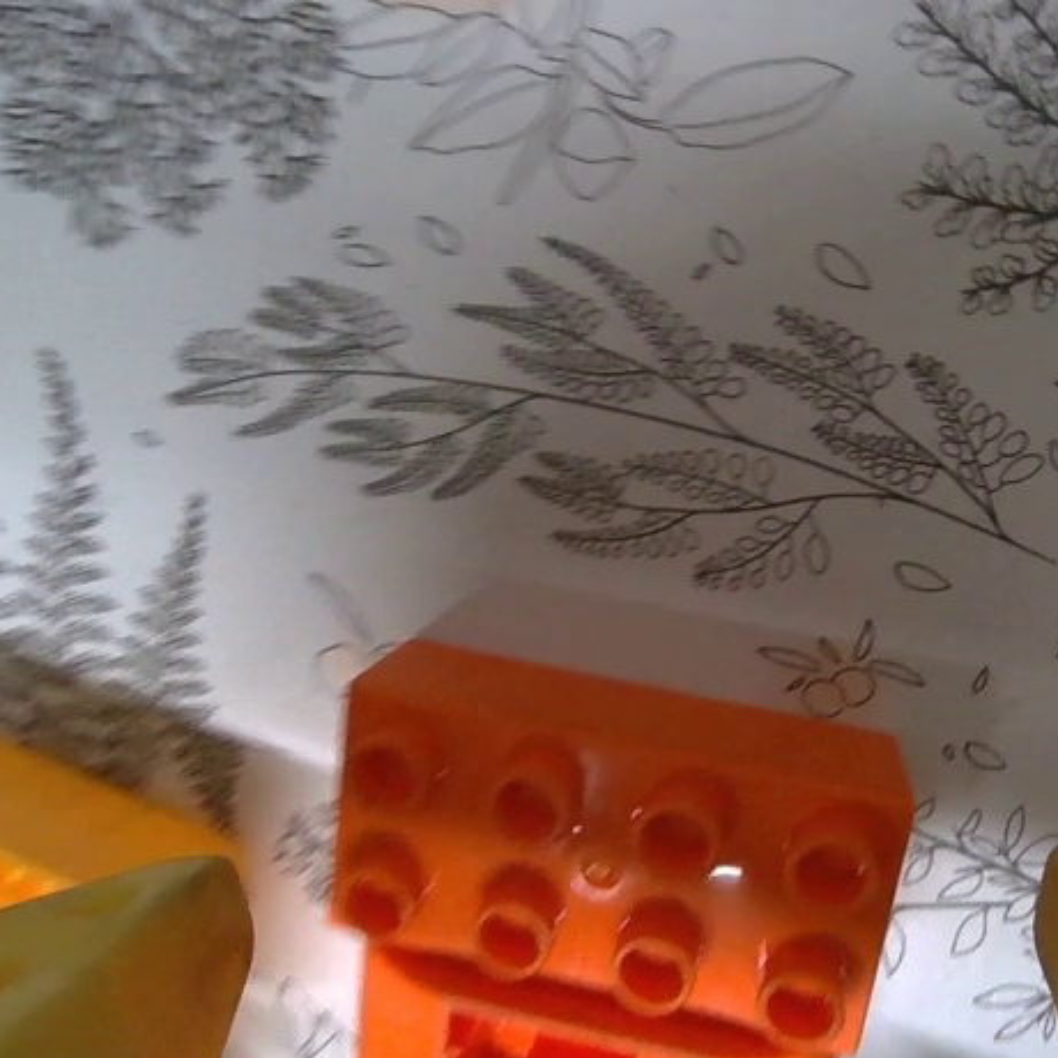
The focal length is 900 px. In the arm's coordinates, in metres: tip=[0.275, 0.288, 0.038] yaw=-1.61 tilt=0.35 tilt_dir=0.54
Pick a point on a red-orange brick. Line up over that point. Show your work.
Red-orange brick: at (626, 863)
Spot straight below the gripper: (648, 881)
Offset right in the picture: about -0.002 m
Offset up in the picture: about 0.001 m
Picture right, in the arm's axes = (cos(yaw), sin(yaw)) = (cos(-1.61), sin(-1.61)) = (-0.039, -0.999)
Picture up, in the arm's axes = (-sin(yaw), cos(yaw)) = (0.999, -0.039)
Move = offset right * picture right + offset up * picture up = -0.002 * (-0.039, -0.999) + 0.001 * (0.999, -0.039) = (0.001, 0.002) m
Target = tip + move = (0.275, 0.288) + (0.001, 0.002) = (0.276, 0.290) m
Length of the move = sqrt(0.001^2 + 0.002^2) = 0.002 m
Lined up to begin with (within 0.02 m)? 0.002 < 0.02, so yes
